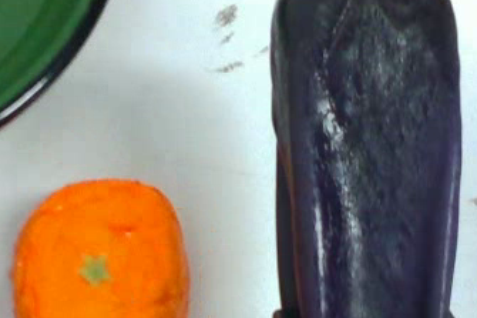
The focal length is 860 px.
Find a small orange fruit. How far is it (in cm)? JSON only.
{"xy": [100, 265], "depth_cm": 24.5}
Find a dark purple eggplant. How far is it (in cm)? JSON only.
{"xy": [366, 59], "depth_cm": 15.7}
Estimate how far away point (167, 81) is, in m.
0.305
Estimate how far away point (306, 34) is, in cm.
15.6
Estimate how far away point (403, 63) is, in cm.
15.7
